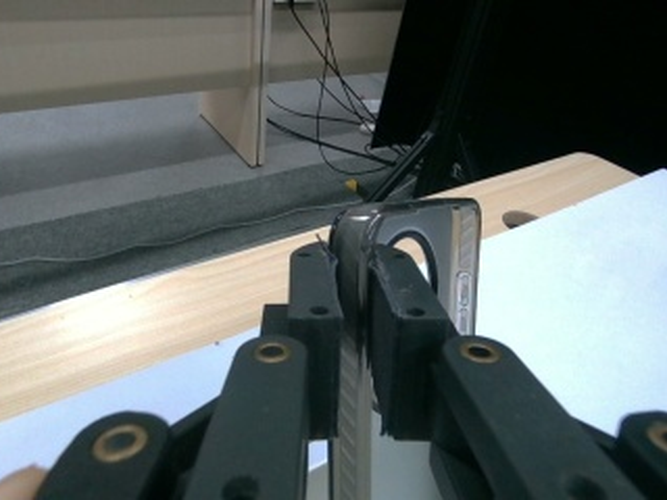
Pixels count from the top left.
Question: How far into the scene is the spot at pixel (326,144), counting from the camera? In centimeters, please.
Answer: 194.3 cm or so.

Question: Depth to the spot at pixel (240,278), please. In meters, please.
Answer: I'd say 0.377 m.

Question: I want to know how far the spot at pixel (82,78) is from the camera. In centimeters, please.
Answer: Roughly 126.2 cm from the viewpoint.

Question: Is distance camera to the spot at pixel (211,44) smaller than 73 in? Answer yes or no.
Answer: Yes

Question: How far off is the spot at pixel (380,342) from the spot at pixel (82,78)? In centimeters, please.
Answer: Around 147.9 cm, point to point.

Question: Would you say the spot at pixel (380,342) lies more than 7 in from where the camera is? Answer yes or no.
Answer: No

